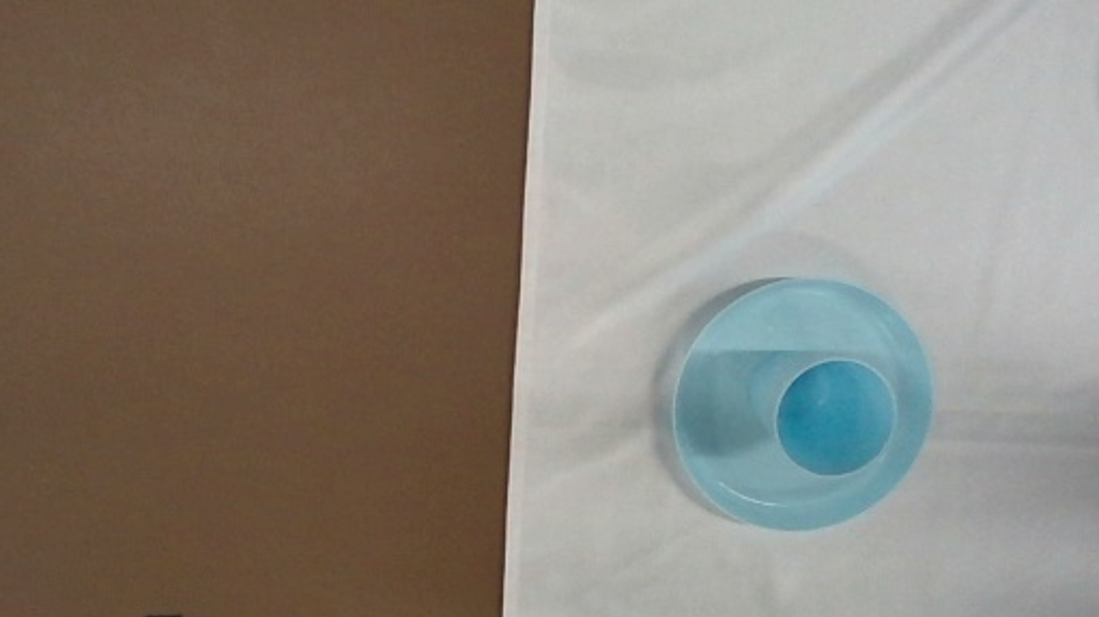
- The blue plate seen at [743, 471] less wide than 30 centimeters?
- Yes
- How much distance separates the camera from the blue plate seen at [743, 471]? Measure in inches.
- Approximately 23.8 inches
